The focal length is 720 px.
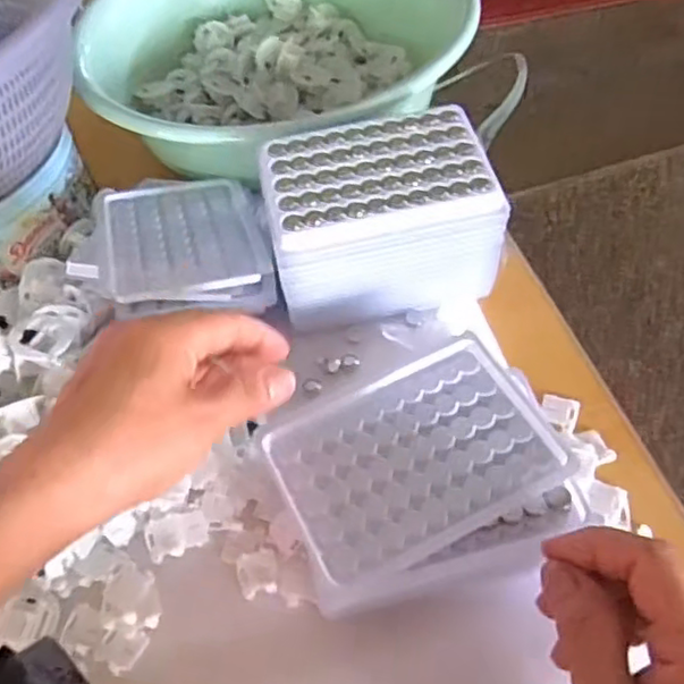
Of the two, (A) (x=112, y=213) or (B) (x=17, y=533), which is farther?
(A) (x=112, y=213)

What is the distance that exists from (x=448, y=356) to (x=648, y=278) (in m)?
1.165

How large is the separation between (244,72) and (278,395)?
360 mm

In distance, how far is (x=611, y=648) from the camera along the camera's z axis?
251 millimetres

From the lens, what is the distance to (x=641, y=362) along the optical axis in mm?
1280

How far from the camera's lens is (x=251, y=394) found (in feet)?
1.028

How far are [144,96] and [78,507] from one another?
428 millimetres

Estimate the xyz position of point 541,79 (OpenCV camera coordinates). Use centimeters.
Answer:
(50.3, -66.0, 180.5)

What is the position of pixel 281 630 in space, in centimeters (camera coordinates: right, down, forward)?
(-2.9, 13.7, 34.5)

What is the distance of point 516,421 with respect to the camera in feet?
1.170

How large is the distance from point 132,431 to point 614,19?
84.12 inches

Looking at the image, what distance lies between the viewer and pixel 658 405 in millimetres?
1222

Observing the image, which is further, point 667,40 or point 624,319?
point 667,40

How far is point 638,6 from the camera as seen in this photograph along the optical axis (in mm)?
2027

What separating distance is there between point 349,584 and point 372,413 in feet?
0.285

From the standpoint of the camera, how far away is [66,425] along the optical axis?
26.8cm

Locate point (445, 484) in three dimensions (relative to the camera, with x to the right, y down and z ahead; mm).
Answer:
(49, 67, 340)

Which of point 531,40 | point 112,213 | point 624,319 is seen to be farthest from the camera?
point 531,40

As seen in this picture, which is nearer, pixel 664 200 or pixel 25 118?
pixel 25 118

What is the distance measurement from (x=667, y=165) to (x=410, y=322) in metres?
1.352

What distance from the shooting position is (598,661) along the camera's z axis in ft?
0.821

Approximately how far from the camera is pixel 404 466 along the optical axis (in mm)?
348

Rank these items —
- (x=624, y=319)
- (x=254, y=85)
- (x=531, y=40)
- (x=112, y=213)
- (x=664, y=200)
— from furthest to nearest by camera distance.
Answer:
(x=531, y=40)
(x=664, y=200)
(x=624, y=319)
(x=254, y=85)
(x=112, y=213)
